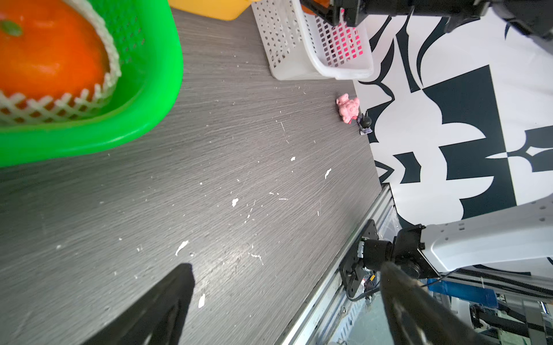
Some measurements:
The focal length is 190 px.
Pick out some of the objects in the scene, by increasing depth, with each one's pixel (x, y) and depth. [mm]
green plastic basket: [144, 32], 129 mm
white plastic basket: [298, 45], 264 mm
pink toy: [348, 109], 482 mm

